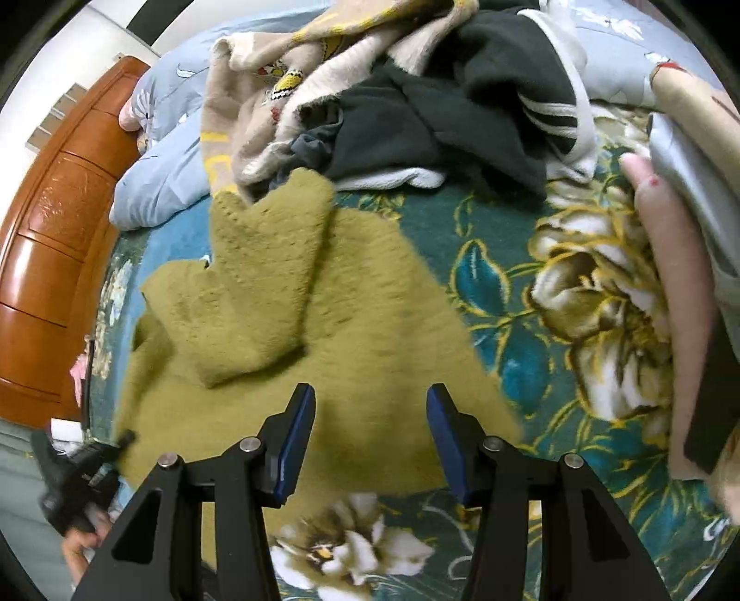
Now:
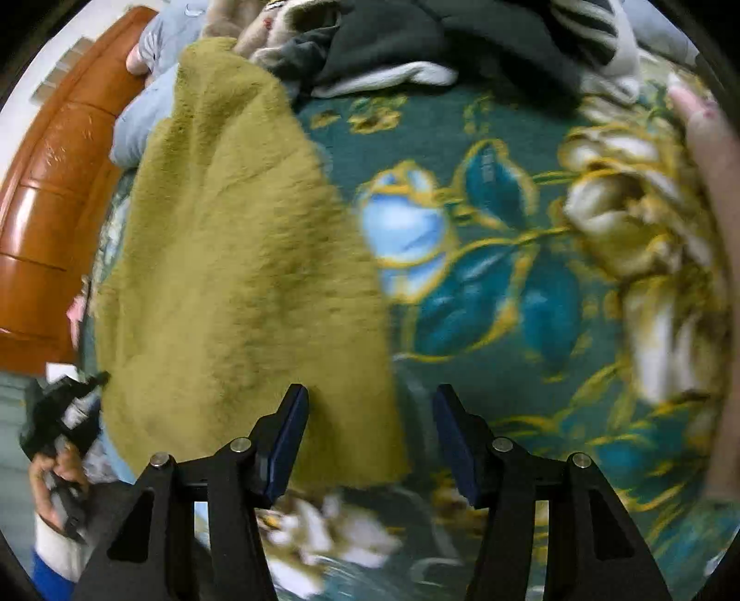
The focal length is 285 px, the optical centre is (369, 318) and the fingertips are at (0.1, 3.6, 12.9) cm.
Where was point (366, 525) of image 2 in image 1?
[407, 542]
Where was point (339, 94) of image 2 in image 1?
[345, 189]
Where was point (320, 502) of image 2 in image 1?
[368, 531]
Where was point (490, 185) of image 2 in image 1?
[475, 282]
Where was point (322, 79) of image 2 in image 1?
[329, 175]
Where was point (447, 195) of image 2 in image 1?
[445, 291]
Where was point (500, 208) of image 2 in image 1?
[483, 300]
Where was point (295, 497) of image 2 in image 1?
[345, 529]
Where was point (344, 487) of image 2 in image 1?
[384, 511]
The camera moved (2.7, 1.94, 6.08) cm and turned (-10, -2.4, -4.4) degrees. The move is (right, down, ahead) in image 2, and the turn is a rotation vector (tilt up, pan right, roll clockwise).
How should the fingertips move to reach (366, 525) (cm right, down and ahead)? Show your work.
Same point in image 1: (407, 542)
Lens distortion: too large to triangulate
Estimated depth ≈ 14.4 cm
Right of the camera ≈ -0.1 cm
Down from the camera ≈ 13.1 cm
From the fingertips = (right, down, depth) − fingertips = (-0.1, 13.1, 14.4) − (0.1, 3.6, 12.9) = (-0.2, 9.5, 1.5) cm
Between the fingers? no
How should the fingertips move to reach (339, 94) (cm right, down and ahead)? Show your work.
Same point in image 1: (345, 189)
Lens distortion: too large to triangulate
Estimated depth ≈ 19.7 cm
Right of the camera ≈ -2.7 cm
Down from the camera ≈ -20.3 cm
From the fingertips = (right, down, depth) − fingertips = (-2.7, -20.3, 19.7) − (0.1, 3.6, 12.9) = (-2.8, -23.9, 6.8) cm
Between the fingers? no
